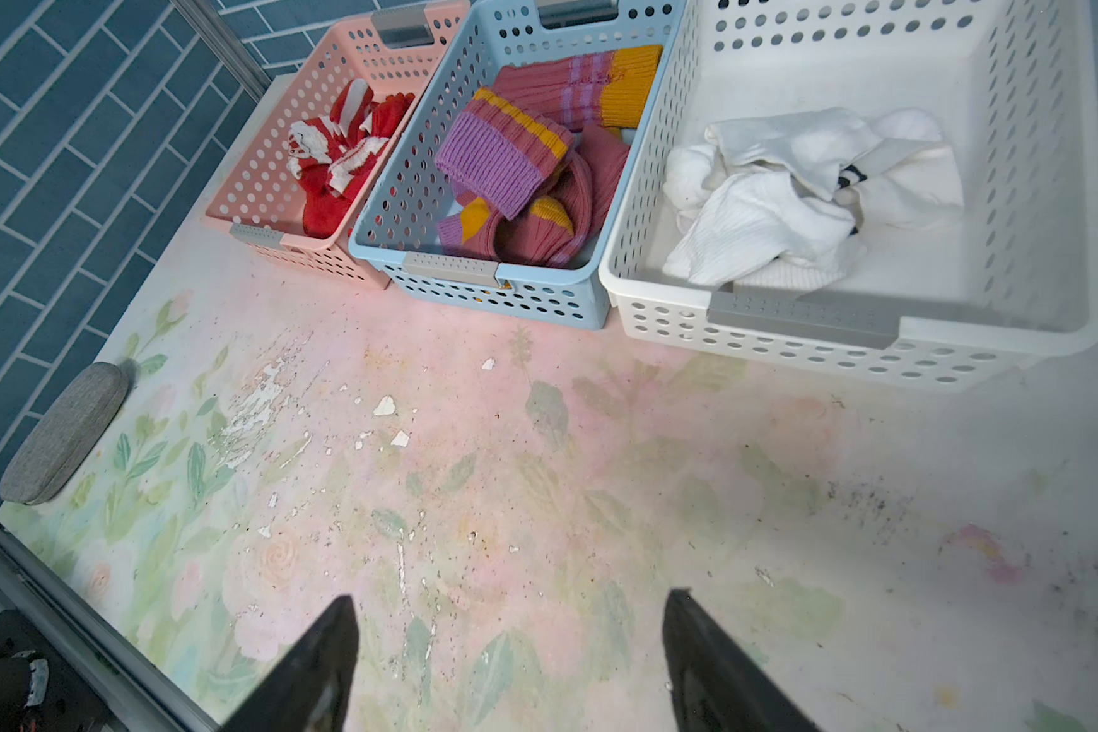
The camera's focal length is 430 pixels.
checking depth order, the grey case @ (64, 433) or the white basket @ (856, 47) nearer the camera? The white basket.
Tell me the distance from the viewpoint to the floral table @ (542, 473). Answer in centimetres. Roughly is fine. About 31 cm.
I'd like to know the width of the grey case @ (64, 433). Answer in centimetres. Roughly is fine. About 6 cm.
